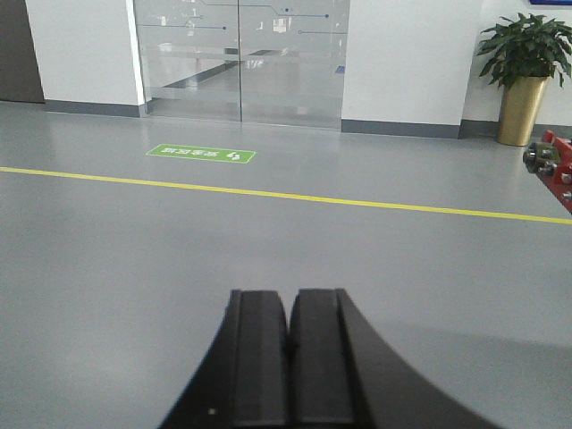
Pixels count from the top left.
<question>Can you tell me whether the surface at (79, 107) or the surface at (17, 260) is closer to the camera?</question>
<answer>the surface at (17, 260)</answer>
<question>Can you tell me whether the surface at (23, 276) or the surface at (227, 331) is closer to the camera?</question>
<answer>the surface at (227, 331)</answer>
<question>Can you tell me whether the surface at (404, 317) or the surface at (362, 340) is closer to the camera?</question>
<answer>the surface at (362, 340)</answer>
<question>Estimate how far the surface at (227, 331) lies from the surface at (138, 301) in the physical scene.</question>
<answer>~1.57 m</answer>
<question>What's the range from the camera to the surface at (138, 301)?</question>
<answer>~1.57 m</answer>
<question>If you stretched a string from the surface at (17, 260) straight to the surface at (79, 107), how long would it be?</question>
<answer>~2.53 m</answer>
<question>How far is the surface at (23, 276) to the surface at (362, 340)?</question>
<answer>~1.90 m</answer>
